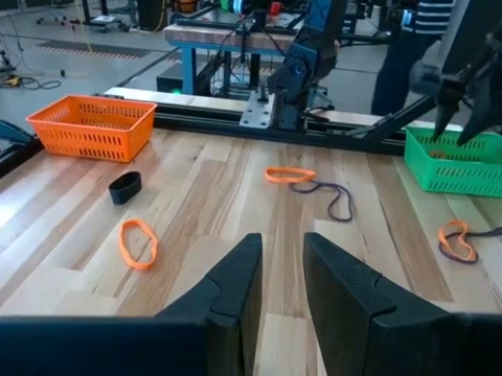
Query: you're the gripper. is the green basket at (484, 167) less than 27 cm from your fingertips?
Result: no
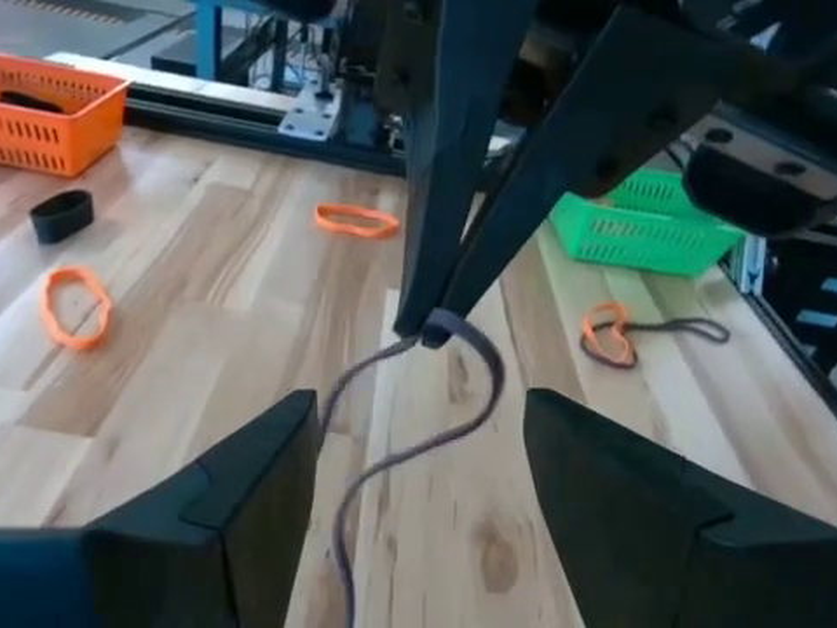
Query: you're the gripper. is the green basket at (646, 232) less than 30 cm from your fingertips?
Result: no
